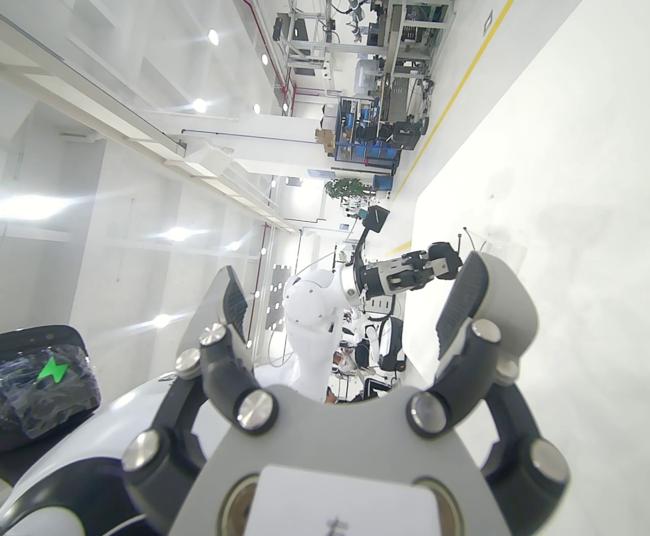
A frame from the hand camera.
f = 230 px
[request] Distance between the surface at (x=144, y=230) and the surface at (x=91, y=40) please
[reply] approximately 2.57 m
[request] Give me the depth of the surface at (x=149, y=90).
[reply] approximately 3.54 m
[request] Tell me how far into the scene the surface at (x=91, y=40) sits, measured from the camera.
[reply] approximately 2.82 m
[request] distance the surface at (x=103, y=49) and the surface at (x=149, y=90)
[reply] approximately 0.62 m
